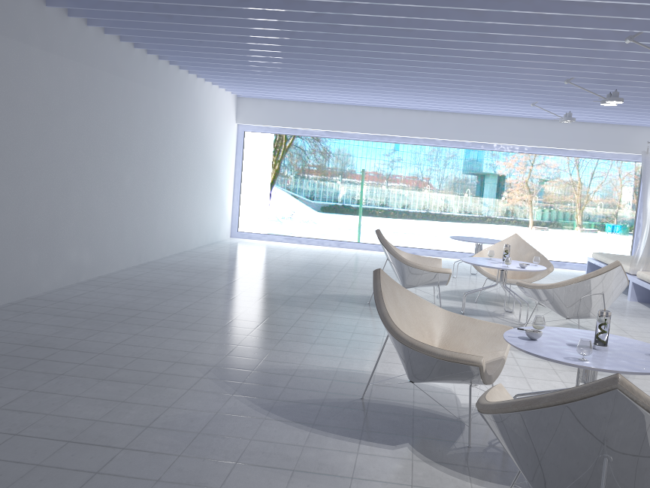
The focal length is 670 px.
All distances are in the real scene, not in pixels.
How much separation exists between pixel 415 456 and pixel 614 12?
322cm

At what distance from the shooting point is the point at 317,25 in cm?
570

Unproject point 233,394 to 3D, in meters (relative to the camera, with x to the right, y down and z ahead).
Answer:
(-0.51, 0.83, 3.72)

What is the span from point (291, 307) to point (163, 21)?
2.79 meters

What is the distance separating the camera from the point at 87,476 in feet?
8.68

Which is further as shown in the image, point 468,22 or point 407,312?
point 468,22

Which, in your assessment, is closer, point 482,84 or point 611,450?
point 611,450

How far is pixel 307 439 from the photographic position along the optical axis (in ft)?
10.4

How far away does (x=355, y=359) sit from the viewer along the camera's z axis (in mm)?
4602

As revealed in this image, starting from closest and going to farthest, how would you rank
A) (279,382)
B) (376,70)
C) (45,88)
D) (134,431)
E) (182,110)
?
(134,431) < (279,382) < (45,88) < (376,70) < (182,110)

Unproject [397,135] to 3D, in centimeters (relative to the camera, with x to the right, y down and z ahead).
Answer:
(122, -183, 1123)

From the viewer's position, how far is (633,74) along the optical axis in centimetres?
636

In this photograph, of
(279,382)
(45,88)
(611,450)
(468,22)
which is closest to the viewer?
(611,450)

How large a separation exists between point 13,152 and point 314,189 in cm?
823

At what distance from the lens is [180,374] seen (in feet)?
13.1

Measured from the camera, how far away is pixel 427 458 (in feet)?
9.99

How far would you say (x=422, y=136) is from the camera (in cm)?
1117

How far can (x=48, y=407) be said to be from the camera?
3335 millimetres

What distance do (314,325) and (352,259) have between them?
462 cm

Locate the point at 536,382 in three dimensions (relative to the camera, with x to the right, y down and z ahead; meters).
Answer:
(1.41, 0.92, 4.38)

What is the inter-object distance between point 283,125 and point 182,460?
9126 millimetres

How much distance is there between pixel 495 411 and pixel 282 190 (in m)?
11.4
